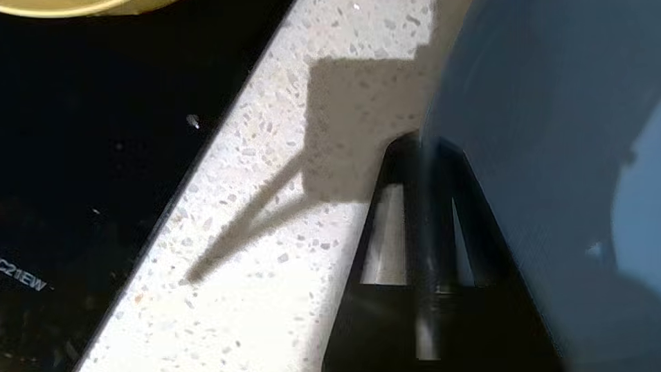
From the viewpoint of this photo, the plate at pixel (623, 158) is 0.169 m away.
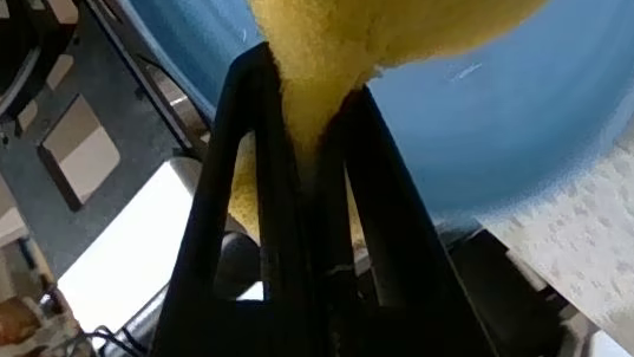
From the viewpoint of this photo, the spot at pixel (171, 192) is 0.416 m away.
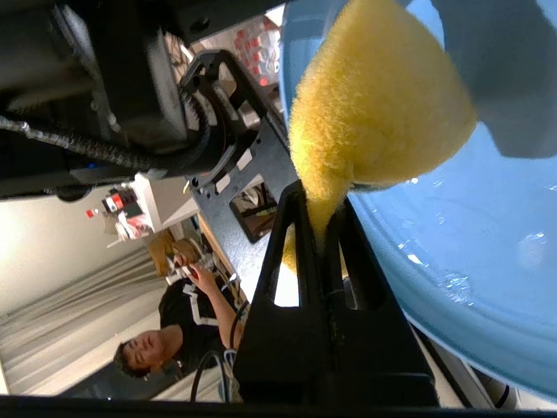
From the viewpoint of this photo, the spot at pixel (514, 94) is 0.133 m away.
